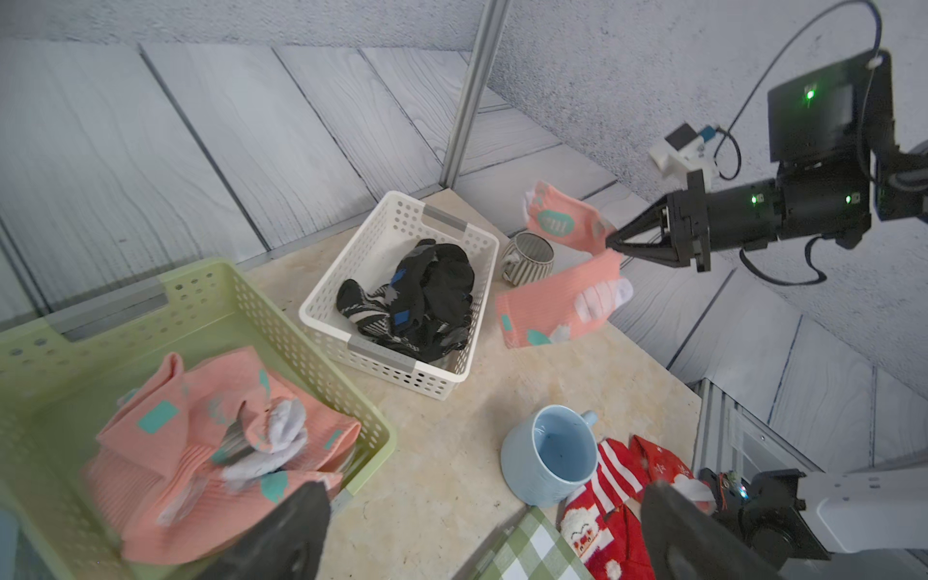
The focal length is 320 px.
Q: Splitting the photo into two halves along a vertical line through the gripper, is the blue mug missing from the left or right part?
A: left
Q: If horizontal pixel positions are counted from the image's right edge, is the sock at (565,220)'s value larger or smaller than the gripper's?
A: smaller
